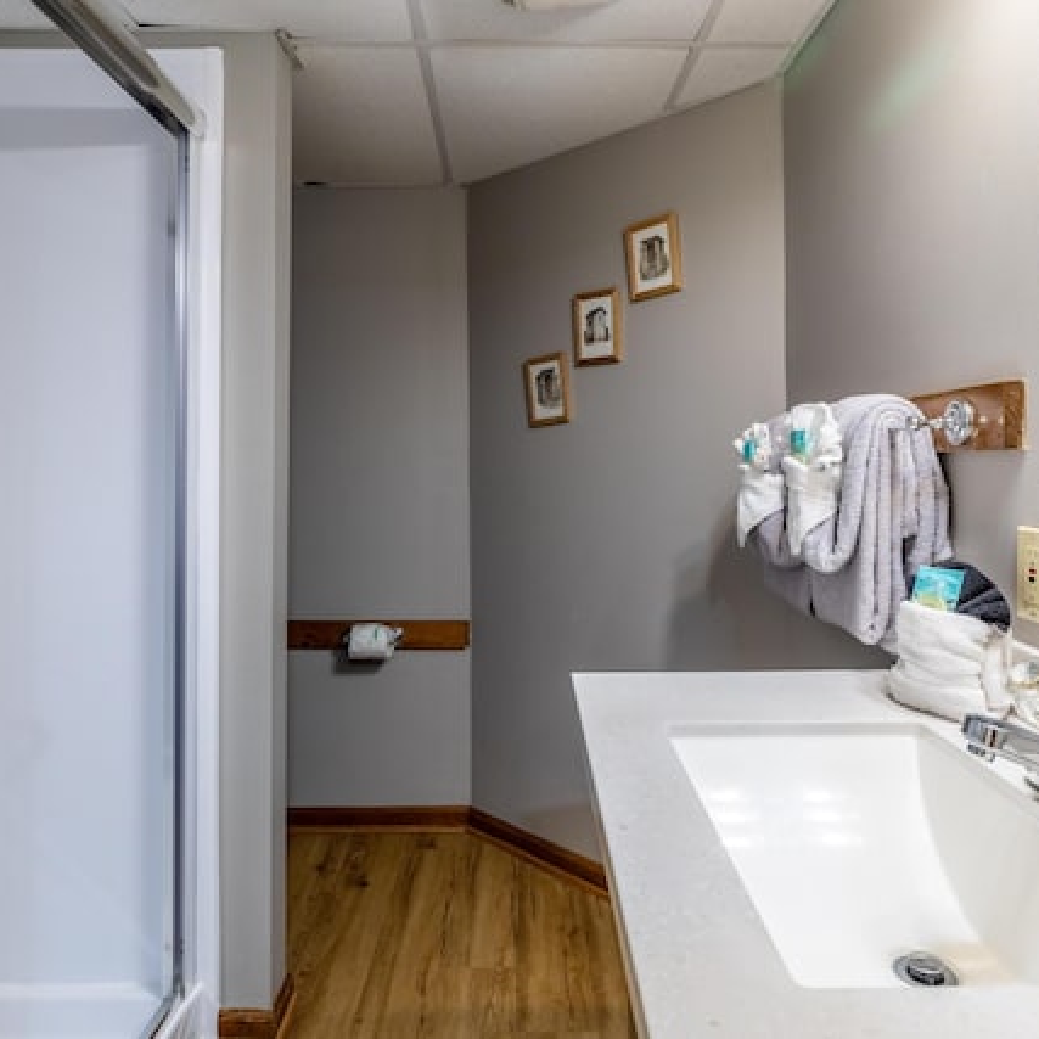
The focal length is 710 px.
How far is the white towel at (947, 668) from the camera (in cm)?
90.9
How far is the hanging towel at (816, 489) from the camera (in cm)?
114.0
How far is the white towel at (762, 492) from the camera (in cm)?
123.3
